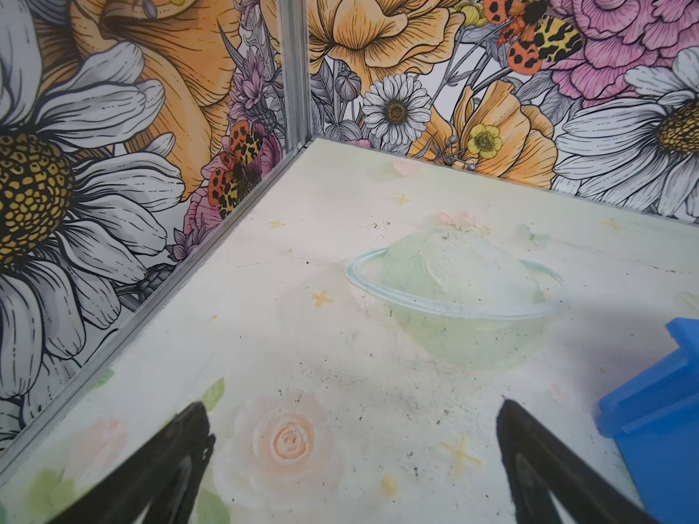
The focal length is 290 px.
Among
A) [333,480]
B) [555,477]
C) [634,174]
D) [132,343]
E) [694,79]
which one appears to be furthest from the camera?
[634,174]

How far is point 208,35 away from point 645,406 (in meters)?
0.545

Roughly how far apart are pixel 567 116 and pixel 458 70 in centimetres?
18.7

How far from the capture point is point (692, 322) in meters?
0.195

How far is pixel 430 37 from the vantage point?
457 mm

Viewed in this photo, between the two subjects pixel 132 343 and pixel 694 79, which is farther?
pixel 694 79

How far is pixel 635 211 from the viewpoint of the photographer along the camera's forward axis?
0.511 m

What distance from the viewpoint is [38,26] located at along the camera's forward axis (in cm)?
21.2

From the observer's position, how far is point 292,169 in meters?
0.508

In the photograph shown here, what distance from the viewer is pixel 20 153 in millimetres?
224

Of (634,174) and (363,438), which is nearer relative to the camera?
(363,438)

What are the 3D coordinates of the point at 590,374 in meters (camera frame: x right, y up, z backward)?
(0.238, -0.103, -0.287)

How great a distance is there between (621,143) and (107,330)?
2.484 ft

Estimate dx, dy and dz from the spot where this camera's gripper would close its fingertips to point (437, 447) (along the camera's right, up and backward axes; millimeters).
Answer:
(71, -93, -147)

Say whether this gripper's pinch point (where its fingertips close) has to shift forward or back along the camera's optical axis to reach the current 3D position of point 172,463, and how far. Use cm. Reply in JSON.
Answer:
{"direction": "back", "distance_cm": 1.7}

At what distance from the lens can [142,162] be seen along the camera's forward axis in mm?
318

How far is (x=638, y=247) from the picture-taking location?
41.6 cm

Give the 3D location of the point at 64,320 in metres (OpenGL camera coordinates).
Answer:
(-0.272, -0.052, -0.289)

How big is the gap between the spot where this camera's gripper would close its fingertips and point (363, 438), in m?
0.173

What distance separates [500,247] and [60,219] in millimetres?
483

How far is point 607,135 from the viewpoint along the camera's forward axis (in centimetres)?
45.4

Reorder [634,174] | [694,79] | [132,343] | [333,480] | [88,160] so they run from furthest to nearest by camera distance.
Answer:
[634,174] → [694,79] → [132,343] → [88,160] → [333,480]

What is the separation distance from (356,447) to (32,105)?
1.144ft

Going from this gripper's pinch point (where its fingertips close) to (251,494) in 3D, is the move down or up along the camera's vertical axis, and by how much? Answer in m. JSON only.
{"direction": "down", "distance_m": 0.109}

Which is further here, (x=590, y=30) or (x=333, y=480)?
(x=590, y=30)

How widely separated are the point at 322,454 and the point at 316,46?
58.3cm

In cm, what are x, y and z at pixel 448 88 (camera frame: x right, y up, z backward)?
(17.1, 27.9, -49.4)
